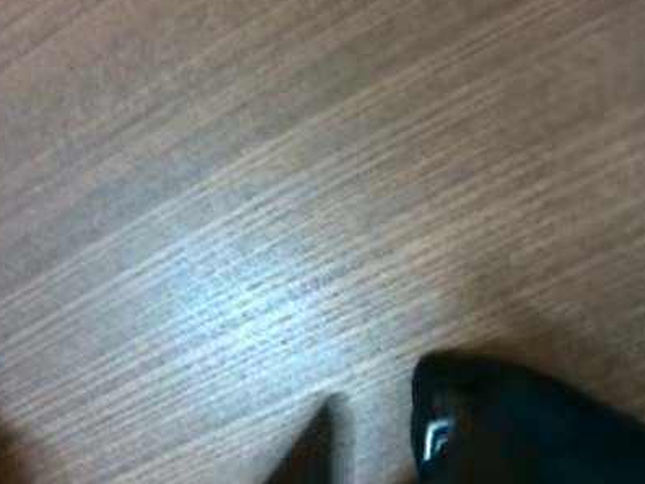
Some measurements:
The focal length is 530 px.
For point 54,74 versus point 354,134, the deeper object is point 54,74.
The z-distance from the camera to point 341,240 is 159 millimetres.
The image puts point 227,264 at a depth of 171 millimetres.
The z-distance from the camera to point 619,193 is 133 millimetres.
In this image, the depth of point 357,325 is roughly 159 millimetres.
